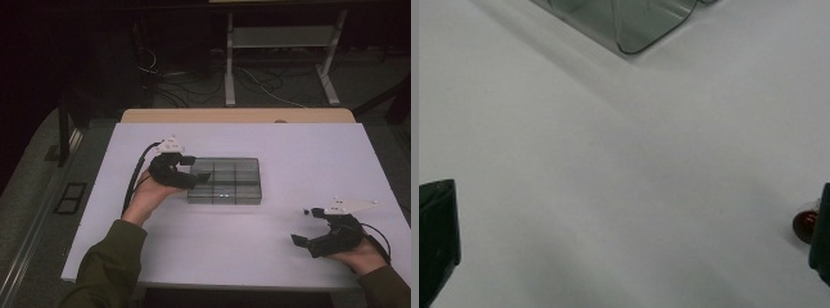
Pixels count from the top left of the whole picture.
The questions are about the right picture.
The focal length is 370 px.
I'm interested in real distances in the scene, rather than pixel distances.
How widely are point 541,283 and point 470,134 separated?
8.5cm

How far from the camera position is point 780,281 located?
12.4cm

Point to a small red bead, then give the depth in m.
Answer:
[803, 224], 0.130 m

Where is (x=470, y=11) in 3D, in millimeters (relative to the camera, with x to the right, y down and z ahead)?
(-103, -96, 241)

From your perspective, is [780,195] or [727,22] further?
[727,22]

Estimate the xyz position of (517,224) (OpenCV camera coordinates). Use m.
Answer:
(-0.043, 0.028, 0.143)

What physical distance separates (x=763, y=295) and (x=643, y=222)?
47 millimetres

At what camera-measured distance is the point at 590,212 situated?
145mm

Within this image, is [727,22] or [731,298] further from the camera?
[727,22]

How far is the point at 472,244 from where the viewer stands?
5.48 inches

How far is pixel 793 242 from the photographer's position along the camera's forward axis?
0.434 feet

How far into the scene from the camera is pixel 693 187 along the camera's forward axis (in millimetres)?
149

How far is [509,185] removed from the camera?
155 millimetres

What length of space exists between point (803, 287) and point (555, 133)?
11.6 cm

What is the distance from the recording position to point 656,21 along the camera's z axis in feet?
0.699

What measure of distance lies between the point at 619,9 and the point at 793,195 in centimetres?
14.2

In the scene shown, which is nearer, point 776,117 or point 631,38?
point 776,117

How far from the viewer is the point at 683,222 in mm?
140
